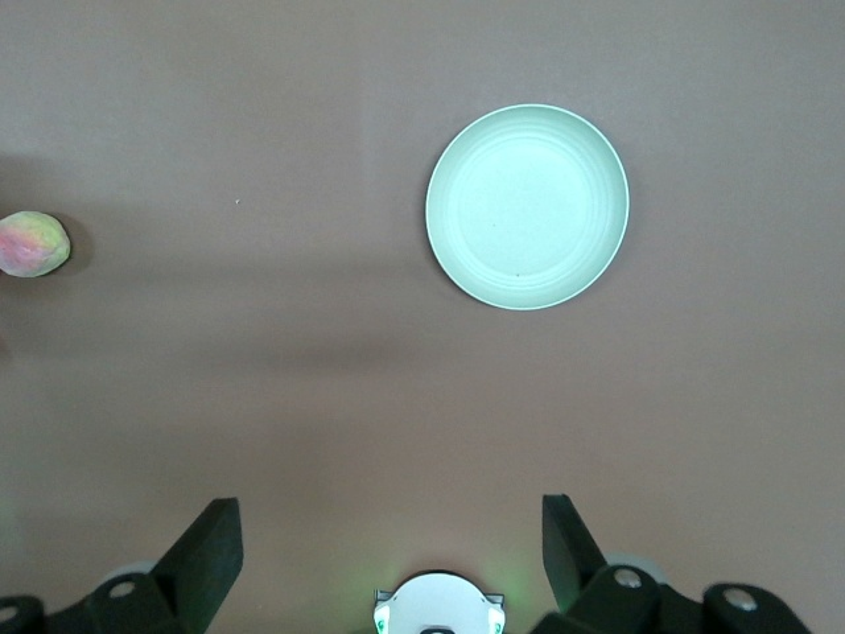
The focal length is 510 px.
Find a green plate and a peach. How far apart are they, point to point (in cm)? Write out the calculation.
Green plate: at (530, 208), depth ≈ 58.4 cm
Peach: at (32, 245), depth ≈ 58.2 cm
Difference across the image ≈ 57.3 cm
Depth difference = 58.4 − 58.2 = 0.2 cm
Total distance = √(difference across the image² + depth difference²) = √(57.3² + 0.2²) = 57.3 cm
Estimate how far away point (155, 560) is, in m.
0.738
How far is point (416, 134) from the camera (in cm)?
57.5
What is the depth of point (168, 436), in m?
0.685
